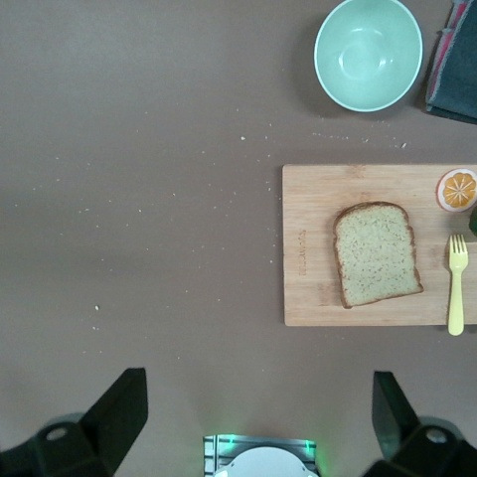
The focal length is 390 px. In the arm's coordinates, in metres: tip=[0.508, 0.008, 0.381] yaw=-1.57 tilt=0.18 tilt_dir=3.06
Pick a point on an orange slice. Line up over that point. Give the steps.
Orange slice: pixel (459, 186)
Going straight down, the gripper lands at: (281, 202)
Gap right in the picture ~ 0.235 m
Gap up in the picture ~ 0.024 m
Picture right, in the arm's axes = (cos(yaw), sin(yaw)) = (cos(-1.57), sin(-1.57)) = (0.001, -1.000)
Picture up, in the arm's axes = (-sin(yaw), cos(yaw)) = (1.000, 0.001)
Move = gap right * picture right + gap up * picture up = 0.235 * (0.001, -1.000) + 0.024 * (1.000, 0.001) = (0.024, -0.235) m
New position = tip + move = (0.508, 0.008) + (0.024, -0.235) = (0.532, -0.227) m
Distance to move = sqrt(0.024**2 + (-0.235)**2) = 0.236 m
Lined up already (within 0.02 m)? 0.236 >= 0.02, so no
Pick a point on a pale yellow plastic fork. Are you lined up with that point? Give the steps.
Pale yellow plastic fork: pixel (459, 260)
Going straight down, the gripper lands at: (281, 202)
Gap right in the picture ~ 0.246 m
Gap up in the picture ~ -0.079 m
Picture right, in the arm's axes = (cos(yaw), sin(yaw)) = (cos(-1.57), sin(-1.57)) = (0.001, -1.000)
Picture up, in the arm's axes = (-sin(yaw), cos(yaw)) = (1.000, 0.001)
Move = gap right * picture right + gap up * picture up = 0.246 * (0.001, -1.000) + (-0.079) * (1.000, 0.001) = (-0.079, -0.246) m
New position = tip + move = (0.508, 0.008) + (-0.079, -0.246) = (0.429, -0.238) m
Distance to move = sqrt((-0.079)**2 + (-0.246)**2) = 0.258 m
Lined up (within 0.02 m)? 0.258 >= 0.02, so no
